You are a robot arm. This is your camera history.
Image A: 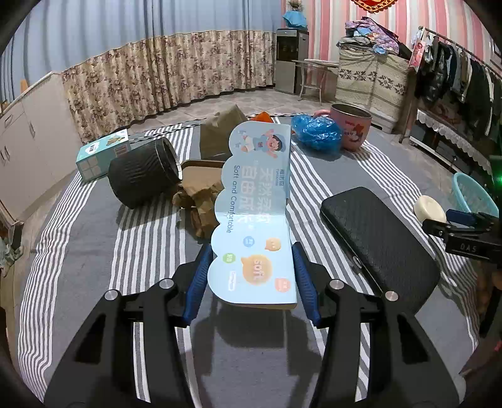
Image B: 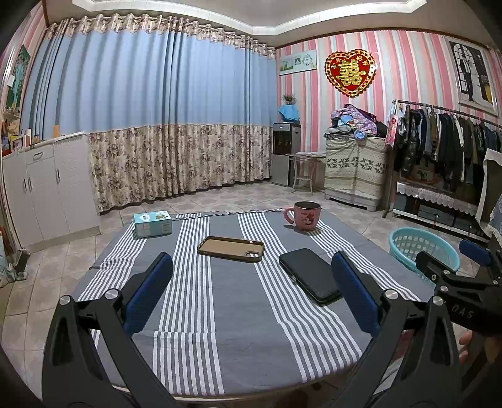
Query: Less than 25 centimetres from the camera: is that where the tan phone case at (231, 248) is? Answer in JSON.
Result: {"estimate": false}
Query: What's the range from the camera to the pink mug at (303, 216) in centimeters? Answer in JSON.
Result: {"estimate_cm": 52.0}
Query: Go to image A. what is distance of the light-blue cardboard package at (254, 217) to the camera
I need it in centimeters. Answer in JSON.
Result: {"estimate_cm": 13.1}
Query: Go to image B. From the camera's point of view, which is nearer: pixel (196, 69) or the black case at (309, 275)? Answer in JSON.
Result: {"estimate": "black case at (309, 275)"}
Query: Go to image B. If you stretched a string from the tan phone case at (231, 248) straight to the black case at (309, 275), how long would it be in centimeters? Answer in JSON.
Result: {"estimate_cm": 19.3}
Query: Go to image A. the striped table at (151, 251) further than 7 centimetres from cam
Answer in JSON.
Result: {"estimate": true}
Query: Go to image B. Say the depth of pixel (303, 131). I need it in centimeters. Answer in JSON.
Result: {"estimate_cm": 298.5}
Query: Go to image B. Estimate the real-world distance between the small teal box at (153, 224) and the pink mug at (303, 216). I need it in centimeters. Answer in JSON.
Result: {"estimate_cm": 41.3}
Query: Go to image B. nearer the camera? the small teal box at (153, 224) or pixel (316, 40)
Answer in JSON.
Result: {"estimate": "small teal box at (153, 224)"}
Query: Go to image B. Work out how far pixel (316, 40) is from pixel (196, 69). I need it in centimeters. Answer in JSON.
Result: {"estimate_cm": 204.0}
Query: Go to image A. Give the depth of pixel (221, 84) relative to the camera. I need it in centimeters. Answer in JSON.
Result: {"estimate_cm": 226.4}
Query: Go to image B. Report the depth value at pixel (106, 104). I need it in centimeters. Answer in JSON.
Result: {"estimate_cm": 154.6}
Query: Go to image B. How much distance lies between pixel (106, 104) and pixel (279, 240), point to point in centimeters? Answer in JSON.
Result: {"estimate_cm": 234.7}
